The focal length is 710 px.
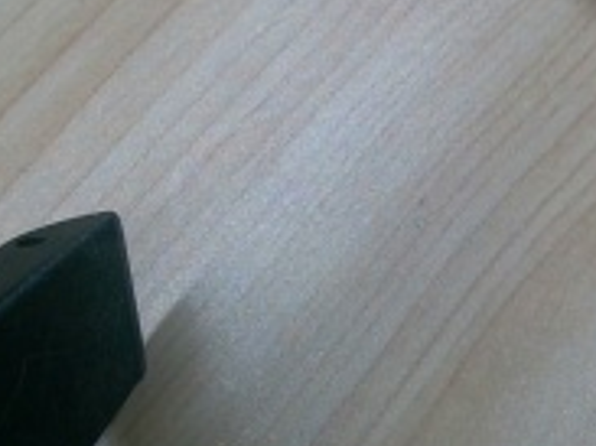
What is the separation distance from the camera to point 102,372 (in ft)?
0.27

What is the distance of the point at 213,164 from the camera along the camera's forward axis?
112 mm

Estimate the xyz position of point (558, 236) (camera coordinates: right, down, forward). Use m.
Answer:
(0.038, 0.002, 0.098)

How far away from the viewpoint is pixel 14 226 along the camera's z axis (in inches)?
4.46

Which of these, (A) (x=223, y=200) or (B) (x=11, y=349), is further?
(A) (x=223, y=200)

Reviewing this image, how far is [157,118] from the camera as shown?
4.63 inches

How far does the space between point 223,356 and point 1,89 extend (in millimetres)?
59

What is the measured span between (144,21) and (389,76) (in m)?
0.04

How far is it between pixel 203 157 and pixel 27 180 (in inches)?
1.04

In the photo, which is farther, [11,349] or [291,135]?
[291,135]

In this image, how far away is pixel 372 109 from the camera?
4.40 inches

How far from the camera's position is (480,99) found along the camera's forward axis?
0.11m

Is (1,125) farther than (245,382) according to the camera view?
Yes

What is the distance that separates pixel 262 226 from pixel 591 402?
53 mm

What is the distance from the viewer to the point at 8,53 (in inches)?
5.02

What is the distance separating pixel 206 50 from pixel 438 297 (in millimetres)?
57

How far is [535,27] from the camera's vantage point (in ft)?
0.37

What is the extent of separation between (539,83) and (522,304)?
0.04 m

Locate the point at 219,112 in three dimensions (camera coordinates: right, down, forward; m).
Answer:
(-0.012, -0.017, 0.116)

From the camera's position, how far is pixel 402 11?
0.12 metres

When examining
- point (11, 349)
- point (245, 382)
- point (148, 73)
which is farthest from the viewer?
point (148, 73)

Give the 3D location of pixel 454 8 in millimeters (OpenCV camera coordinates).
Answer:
(26, -36, 118)

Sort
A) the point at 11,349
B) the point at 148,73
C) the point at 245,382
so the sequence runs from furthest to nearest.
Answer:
1. the point at 148,73
2. the point at 245,382
3. the point at 11,349
